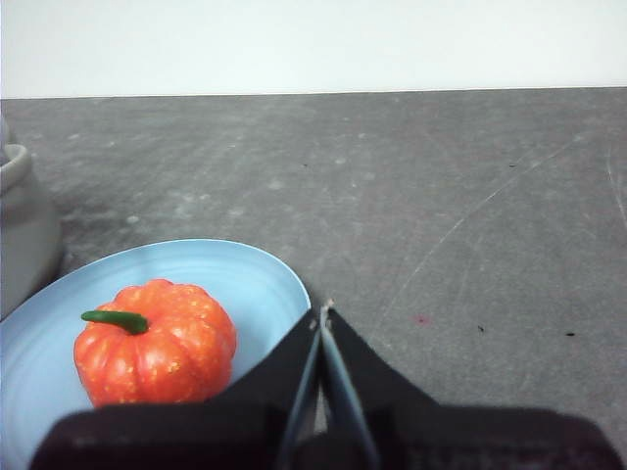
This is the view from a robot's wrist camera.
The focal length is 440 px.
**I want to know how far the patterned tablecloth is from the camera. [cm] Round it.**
can't see any patterned tablecloth

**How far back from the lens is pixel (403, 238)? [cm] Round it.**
37

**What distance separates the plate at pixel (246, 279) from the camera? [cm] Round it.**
33

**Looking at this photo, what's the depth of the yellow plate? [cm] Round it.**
not visible

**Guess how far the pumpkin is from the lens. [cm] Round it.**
21

